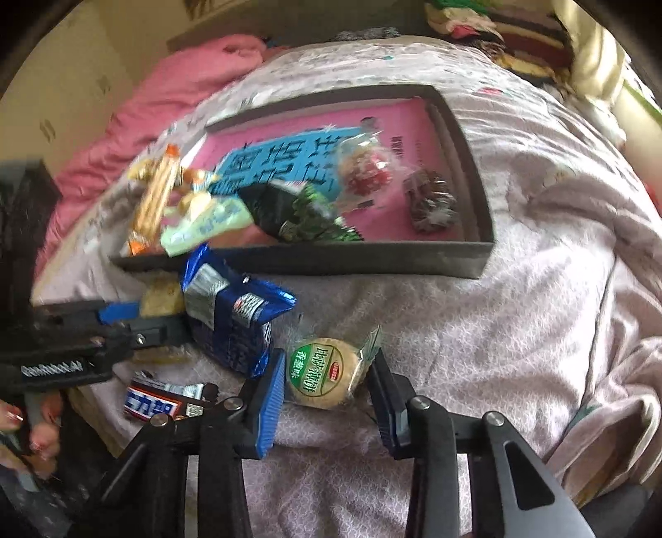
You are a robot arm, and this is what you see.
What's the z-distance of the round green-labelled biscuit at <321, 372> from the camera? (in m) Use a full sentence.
The camera is separated from the round green-labelled biscuit at <321, 372> by 0.11 m.
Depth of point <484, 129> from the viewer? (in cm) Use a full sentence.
Point <484, 129> has a depth from the camera of 18 cm.
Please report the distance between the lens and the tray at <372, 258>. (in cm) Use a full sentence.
In this image, the depth of the tray at <372, 258> is roughly 12 cm.
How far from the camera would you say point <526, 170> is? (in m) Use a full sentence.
Measured from the camera, point <526, 170> is 0.14 m away.
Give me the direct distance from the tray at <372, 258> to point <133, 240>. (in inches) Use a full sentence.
From the tray at <372, 258> to point <133, 240> it is 7 in.
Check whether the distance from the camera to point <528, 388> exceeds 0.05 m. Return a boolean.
True
